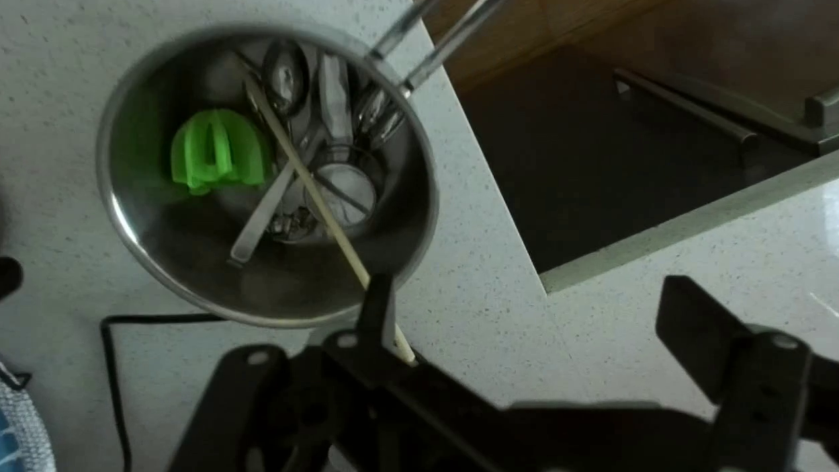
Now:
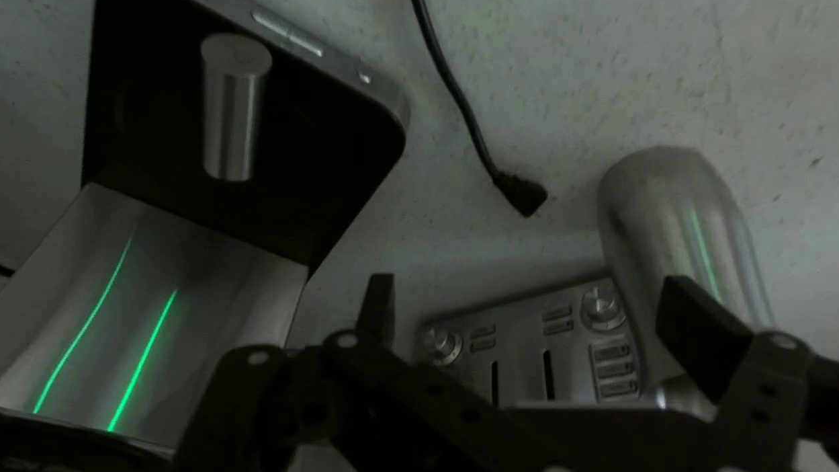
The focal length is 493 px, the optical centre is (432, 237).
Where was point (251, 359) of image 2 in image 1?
on the gripper
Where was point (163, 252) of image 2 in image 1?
out of view
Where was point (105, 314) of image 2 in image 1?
out of view
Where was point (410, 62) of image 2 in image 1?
hidden
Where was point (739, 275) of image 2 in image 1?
out of view
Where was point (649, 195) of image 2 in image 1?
out of view
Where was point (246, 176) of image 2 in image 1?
out of view
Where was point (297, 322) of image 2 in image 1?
out of view
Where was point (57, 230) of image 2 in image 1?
out of view
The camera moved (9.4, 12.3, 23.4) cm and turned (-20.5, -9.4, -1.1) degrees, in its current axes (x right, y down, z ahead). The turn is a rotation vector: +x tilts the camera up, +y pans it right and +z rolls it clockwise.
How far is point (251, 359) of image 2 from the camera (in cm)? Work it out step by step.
Match in image 1: it moves with the camera, so can't triangulate
Depth by eye: about 10.4 cm
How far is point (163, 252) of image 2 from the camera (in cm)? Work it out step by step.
Match in image 1: out of view, so can't triangulate
Depth by eye: about 34.1 cm
